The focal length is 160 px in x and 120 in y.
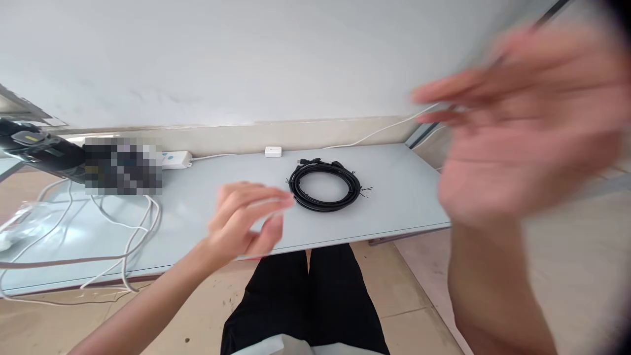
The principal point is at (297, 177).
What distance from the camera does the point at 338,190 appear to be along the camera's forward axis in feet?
1.31

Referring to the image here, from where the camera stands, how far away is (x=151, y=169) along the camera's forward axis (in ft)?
1.36

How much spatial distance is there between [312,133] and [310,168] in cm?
16.6

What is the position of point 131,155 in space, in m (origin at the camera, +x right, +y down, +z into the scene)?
(-0.430, -0.075, 0.405)

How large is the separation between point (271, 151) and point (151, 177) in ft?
1.10

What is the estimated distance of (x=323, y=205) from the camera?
376 millimetres

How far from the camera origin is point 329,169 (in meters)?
0.44

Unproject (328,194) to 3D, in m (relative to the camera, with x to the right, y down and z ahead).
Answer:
(0.077, 0.058, 0.394)

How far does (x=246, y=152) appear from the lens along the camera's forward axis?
0.52m

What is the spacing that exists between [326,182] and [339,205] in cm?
8.6

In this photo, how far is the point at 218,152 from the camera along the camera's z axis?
506mm

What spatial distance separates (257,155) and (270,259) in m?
0.44

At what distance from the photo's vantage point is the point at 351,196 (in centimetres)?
38.3

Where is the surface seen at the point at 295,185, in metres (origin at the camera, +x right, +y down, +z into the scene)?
(-0.005, 0.030, 0.395)

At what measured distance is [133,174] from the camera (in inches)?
15.98

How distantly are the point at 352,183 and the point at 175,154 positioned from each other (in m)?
0.53

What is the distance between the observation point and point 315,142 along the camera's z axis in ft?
1.73
